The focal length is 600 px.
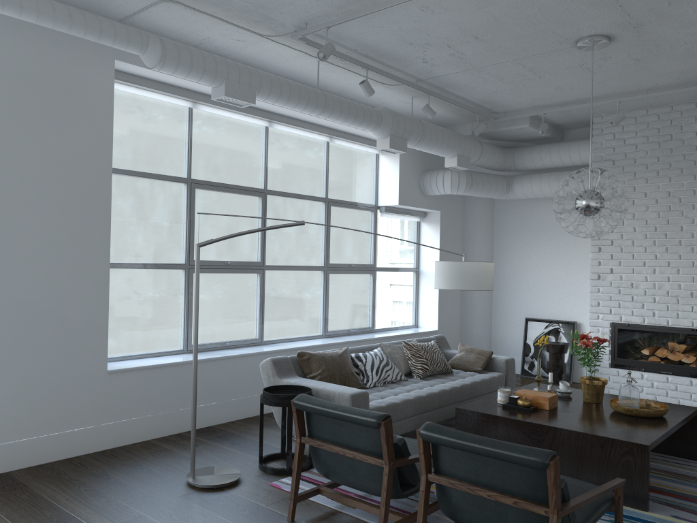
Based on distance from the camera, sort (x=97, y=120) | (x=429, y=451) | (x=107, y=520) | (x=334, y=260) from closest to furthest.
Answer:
(x=429, y=451) < (x=107, y=520) < (x=97, y=120) < (x=334, y=260)

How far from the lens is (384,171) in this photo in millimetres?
7424

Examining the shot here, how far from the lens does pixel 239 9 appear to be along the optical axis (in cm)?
430

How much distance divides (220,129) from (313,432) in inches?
804

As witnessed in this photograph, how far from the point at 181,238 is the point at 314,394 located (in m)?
17.1

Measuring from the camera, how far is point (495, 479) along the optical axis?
262 centimetres

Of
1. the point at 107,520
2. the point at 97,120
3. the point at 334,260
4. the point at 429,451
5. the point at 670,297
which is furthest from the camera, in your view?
the point at 334,260

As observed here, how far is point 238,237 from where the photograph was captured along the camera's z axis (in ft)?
75.5

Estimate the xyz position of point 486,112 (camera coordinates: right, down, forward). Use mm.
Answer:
(1600, -1726, 7006)

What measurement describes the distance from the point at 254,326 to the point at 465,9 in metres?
19.8

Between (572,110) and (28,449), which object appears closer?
(28,449)

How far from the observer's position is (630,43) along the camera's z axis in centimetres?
478

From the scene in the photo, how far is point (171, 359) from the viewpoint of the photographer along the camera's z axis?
16.7ft

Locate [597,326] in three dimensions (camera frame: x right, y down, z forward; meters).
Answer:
(2.86, 0.74, 6.91)

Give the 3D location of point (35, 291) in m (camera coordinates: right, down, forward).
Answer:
(-2.15, 0.20, 4.14)

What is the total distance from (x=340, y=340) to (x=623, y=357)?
317cm

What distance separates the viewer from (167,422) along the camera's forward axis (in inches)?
193

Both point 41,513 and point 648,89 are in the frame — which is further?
point 648,89

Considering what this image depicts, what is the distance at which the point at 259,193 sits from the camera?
605 cm

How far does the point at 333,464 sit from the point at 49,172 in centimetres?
279

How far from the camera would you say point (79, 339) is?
14.3ft

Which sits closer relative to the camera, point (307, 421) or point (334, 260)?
point (307, 421)

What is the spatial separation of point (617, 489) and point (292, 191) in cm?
2271
